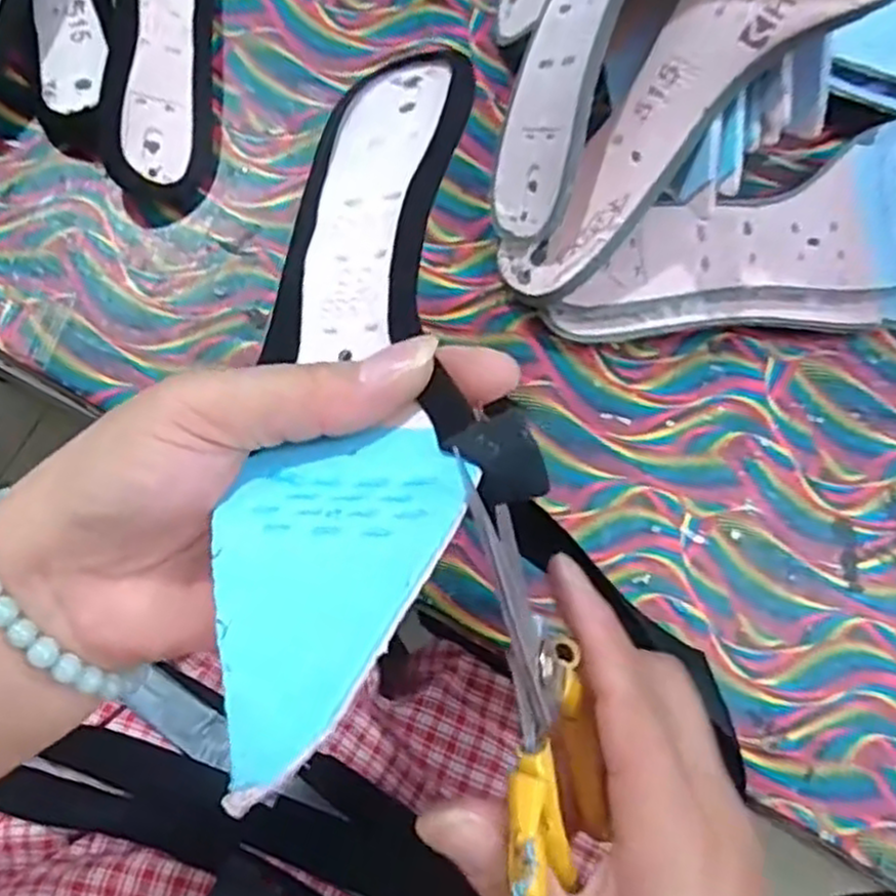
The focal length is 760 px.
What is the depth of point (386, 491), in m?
0.192
